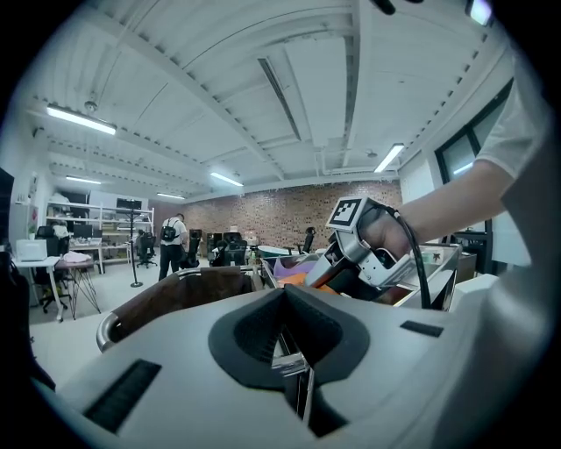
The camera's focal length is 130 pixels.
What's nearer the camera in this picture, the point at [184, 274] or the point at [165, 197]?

The point at [184, 274], I think.

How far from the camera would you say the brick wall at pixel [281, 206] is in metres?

4.01 m or so.

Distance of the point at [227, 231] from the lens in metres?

I'd estimate 4.49 m.

